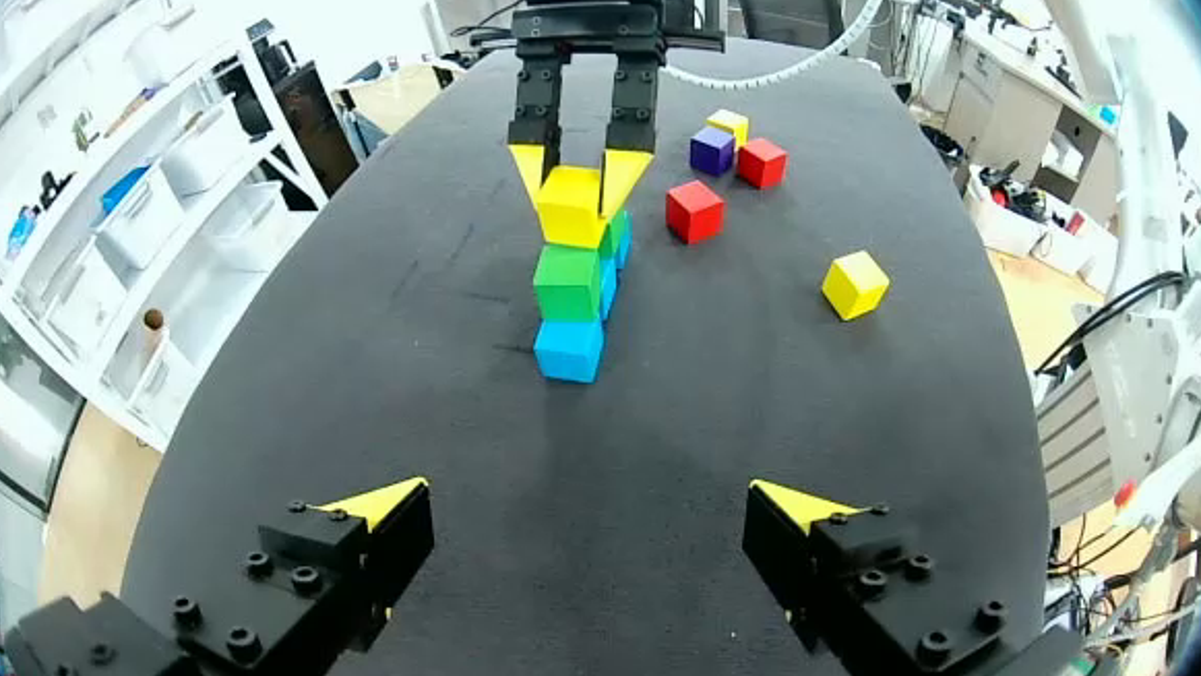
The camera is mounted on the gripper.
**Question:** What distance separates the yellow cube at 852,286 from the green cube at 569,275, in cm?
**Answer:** 17.4

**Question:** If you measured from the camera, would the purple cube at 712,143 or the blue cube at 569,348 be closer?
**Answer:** blue cube

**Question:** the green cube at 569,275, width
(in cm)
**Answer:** 3.4

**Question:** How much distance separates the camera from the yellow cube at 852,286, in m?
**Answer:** 0.233

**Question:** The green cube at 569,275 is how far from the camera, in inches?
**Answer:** 8.7

